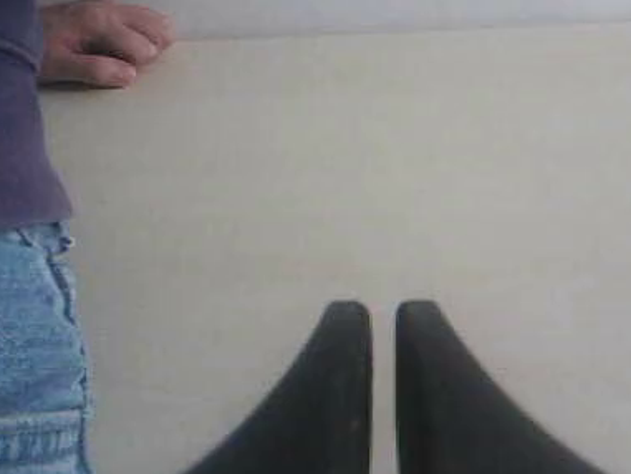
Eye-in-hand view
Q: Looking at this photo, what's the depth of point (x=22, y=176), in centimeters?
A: 21.0cm or so.
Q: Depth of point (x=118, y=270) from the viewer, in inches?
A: About 17.5in.
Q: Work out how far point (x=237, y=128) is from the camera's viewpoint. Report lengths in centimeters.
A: Roughly 56.5cm from the viewpoint.
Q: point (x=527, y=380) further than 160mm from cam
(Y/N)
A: Y
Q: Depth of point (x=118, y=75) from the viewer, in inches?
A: Maybe 23.5in.
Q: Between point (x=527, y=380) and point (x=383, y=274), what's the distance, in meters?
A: That's roughly 0.098m.
